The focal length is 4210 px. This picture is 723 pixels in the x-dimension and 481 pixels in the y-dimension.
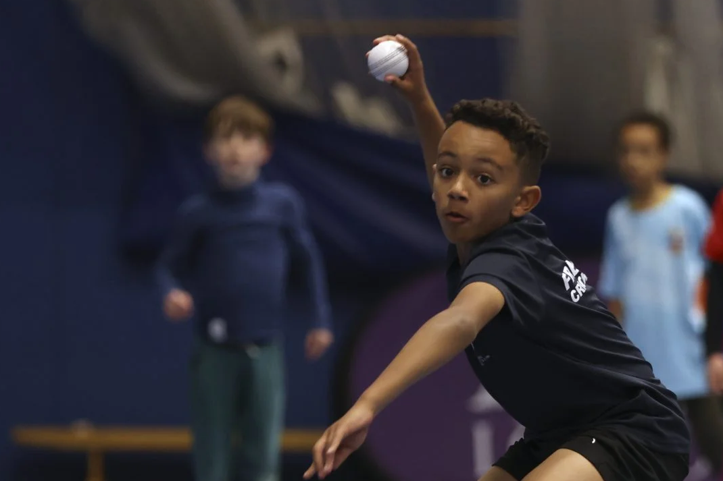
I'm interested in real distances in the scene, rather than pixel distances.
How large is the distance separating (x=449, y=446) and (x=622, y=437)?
11672 mm

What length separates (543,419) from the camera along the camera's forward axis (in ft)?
23.0

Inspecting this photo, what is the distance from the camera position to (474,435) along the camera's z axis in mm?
18418

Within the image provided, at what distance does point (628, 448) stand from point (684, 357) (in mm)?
7482

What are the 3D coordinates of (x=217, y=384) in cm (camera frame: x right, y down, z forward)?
(-44, 45, 1298)

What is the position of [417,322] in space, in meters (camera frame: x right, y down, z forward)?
(0.25, 0.37, 18.95)

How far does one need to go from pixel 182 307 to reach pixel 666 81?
464 centimetres

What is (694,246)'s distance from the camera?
1437cm

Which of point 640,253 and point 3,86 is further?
point 3,86

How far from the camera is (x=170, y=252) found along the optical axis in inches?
525

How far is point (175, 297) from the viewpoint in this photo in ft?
41.9

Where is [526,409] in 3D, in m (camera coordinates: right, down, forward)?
(0.27, 0.28, 7.01)

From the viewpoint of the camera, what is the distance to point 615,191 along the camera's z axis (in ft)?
60.6

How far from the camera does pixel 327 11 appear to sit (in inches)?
681

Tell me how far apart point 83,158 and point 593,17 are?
4019mm

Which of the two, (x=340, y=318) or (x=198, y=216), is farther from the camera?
(x=340, y=318)

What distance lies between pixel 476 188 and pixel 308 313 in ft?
42.5

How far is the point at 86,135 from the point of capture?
19764mm

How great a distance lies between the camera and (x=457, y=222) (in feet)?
22.2

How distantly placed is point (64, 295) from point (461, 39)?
3126 millimetres

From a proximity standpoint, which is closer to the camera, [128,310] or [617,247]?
[617,247]
